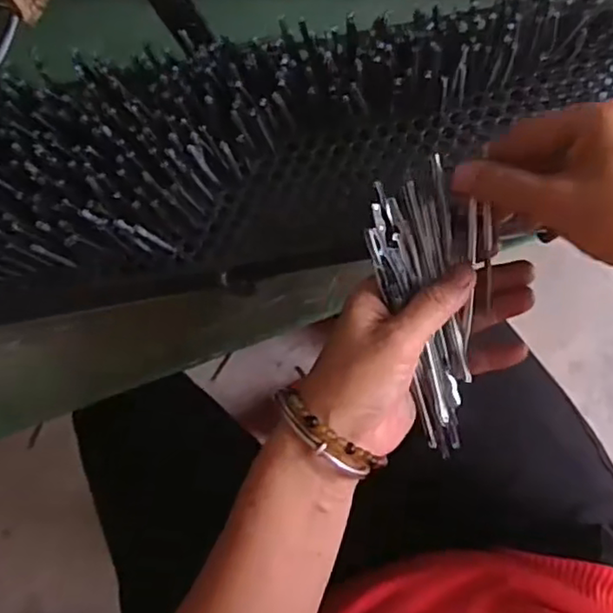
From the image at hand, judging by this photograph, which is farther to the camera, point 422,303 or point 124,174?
point 124,174

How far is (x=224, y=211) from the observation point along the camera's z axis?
0.39 metres

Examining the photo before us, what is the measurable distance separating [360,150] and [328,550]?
22.8 centimetres

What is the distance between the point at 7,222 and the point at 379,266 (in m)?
0.21

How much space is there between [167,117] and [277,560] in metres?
0.24

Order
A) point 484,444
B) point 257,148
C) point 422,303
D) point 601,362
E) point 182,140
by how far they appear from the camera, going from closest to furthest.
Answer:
point 422,303 < point 182,140 < point 257,148 < point 484,444 < point 601,362

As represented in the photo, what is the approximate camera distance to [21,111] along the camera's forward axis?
0.37m

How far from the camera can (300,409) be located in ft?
1.04

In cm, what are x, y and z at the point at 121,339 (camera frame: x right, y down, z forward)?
(-13.7, 2.3, 49.7)

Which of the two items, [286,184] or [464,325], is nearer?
[464,325]

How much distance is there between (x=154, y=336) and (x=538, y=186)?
1.035ft

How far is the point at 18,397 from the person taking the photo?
51.3 centimetres

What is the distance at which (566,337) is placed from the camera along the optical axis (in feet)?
3.36

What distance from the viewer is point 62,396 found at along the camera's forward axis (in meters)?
0.51

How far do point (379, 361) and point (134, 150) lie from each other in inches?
7.08

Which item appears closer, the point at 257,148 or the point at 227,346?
the point at 257,148

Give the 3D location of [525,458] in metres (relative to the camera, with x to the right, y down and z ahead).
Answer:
(0.160, 0.110, 0.454)

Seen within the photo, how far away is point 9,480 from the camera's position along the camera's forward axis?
112.4 cm

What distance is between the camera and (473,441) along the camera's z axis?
0.47 meters

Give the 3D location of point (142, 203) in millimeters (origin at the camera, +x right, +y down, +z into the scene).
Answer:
(-89, -58, 353)

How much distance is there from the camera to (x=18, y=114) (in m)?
0.37

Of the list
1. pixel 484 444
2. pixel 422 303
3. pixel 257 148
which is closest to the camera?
pixel 422 303

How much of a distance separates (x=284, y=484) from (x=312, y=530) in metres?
0.03
